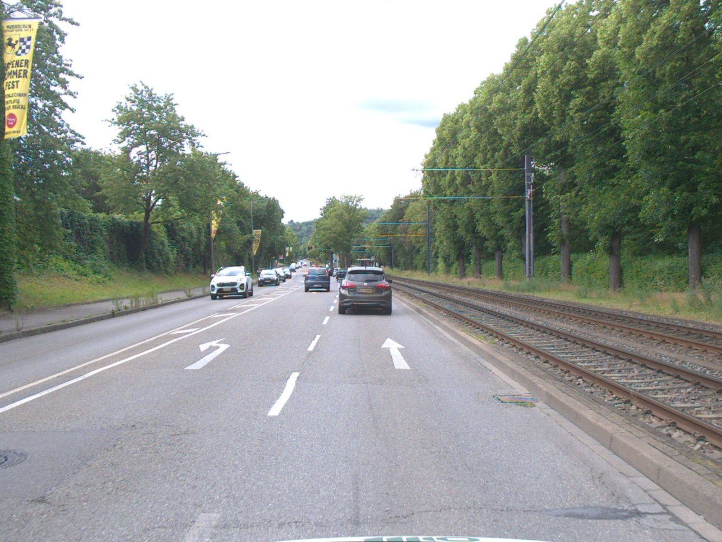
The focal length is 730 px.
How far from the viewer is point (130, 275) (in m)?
46.2

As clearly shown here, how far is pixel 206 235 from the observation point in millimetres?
64782

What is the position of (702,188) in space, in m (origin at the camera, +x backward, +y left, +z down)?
(-26.08, -12.42, -2.86)

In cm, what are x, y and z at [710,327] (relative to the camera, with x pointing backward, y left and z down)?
(-1864, -907, 138)

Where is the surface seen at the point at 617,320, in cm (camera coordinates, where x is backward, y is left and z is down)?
(-2270, -809, 149)

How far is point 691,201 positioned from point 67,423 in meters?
23.9

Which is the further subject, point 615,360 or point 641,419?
point 615,360

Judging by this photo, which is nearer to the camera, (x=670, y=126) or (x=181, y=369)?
(x=181, y=369)

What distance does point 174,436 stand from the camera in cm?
670

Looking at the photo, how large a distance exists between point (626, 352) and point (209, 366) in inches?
297

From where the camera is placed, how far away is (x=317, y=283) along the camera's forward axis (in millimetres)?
45429

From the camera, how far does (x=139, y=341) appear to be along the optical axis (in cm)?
1587

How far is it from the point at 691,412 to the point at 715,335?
10.5 metres

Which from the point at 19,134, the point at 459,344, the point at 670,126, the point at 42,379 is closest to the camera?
the point at 42,379

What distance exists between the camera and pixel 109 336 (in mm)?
17323

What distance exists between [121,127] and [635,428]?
46142 mm

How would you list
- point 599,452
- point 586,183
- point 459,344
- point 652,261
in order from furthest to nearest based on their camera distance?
point 586,183
point 652,261
point 459,344
point 599,452

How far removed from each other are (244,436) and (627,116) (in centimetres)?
2489

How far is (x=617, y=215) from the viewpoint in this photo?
3254cm

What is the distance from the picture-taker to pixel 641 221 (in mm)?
32168

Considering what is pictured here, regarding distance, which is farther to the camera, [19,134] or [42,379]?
[19,134]

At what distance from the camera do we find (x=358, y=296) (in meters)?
23.1

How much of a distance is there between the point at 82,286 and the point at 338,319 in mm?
18062
